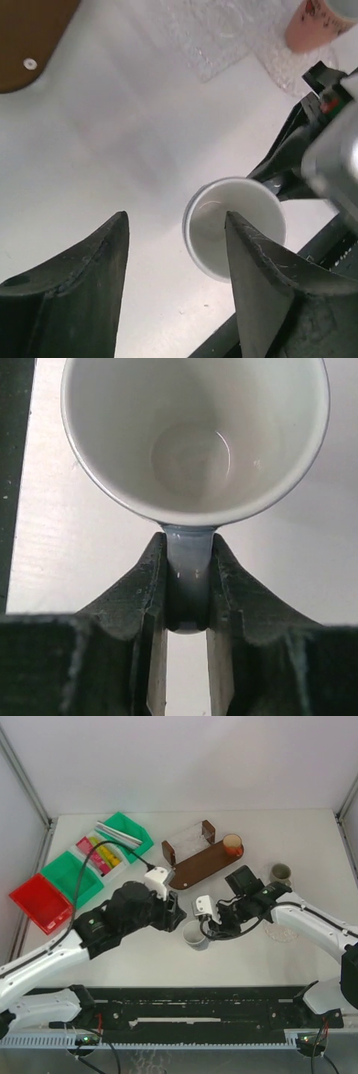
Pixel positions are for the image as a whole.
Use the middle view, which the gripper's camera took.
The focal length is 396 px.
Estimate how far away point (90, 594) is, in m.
0.25
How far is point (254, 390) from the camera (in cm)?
12.5
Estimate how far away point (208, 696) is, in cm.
25.9
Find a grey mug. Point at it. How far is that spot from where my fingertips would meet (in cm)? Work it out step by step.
Where the fingertips would meet: at (190, 541), depth ≈ 14.9 cm
Grey mug: at (195, 400), depth ≈ 14.0 cm
Ahead = object depth − fingertip depth = 14.0 − 14.9 = -0.9 cm
Right of the fingertips ≈ 0.2 cm
Down from the fingertips ≈ -5.1 cm
Distance = √(ahead² + right² + down²) = √((-0.9)² + 0.2² + (-5.1)²) = 5.2 cm
